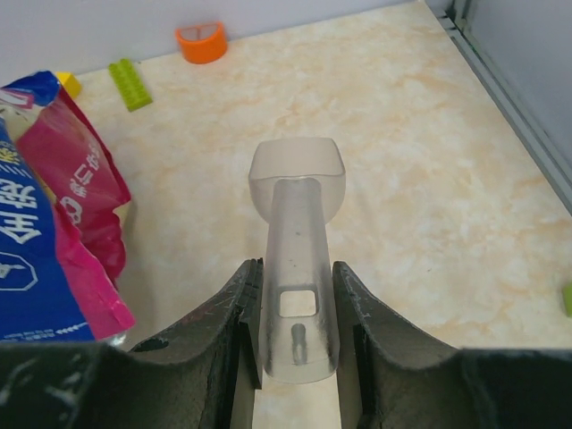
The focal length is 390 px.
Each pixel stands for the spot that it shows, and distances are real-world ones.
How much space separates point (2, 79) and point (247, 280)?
1.988 feet

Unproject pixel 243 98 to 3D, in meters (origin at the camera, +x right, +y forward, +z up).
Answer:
(-0.052, 0.485, 0.144)

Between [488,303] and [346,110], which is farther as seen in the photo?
[346,110]

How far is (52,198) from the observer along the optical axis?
0.26 m

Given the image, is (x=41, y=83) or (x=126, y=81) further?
(x=126, y=81)

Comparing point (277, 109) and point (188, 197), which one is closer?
point (188, 197)

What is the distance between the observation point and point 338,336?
122 millimetres

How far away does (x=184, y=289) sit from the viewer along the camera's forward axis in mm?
360

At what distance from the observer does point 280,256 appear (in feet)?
0.48

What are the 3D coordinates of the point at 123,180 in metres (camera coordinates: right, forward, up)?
(-0.168, 0.413, 0.035)

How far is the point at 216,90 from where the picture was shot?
1.640 feet

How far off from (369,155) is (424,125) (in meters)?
0.08

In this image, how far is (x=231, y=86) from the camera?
50.0 cm

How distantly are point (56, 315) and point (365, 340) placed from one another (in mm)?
168

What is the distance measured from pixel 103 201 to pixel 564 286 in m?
0.39

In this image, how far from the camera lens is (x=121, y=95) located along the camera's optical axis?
0.52 m

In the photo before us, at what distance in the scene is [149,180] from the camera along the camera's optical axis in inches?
17.14
